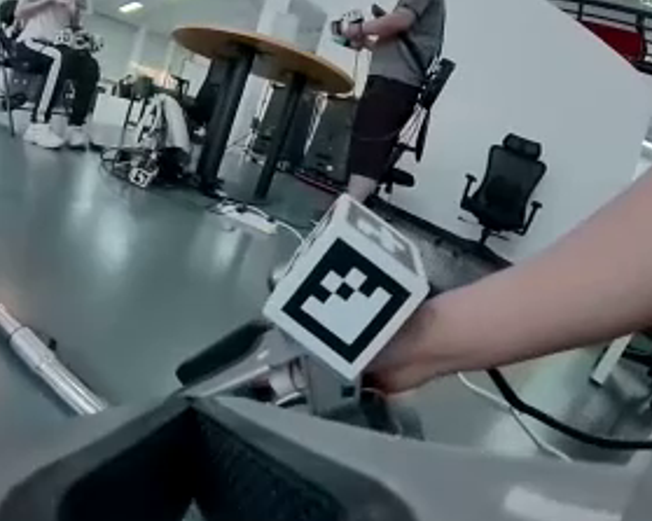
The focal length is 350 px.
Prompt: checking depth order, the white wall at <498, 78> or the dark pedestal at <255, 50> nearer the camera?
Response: That would be the dark pedestal.

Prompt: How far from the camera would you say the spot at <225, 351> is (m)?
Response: I'd estimate 0.29 metres.

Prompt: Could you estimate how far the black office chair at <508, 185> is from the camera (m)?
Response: Roughly 3.30 metres from the viewpoint.

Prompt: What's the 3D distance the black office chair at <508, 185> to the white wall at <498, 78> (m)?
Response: About 1.16 metres.

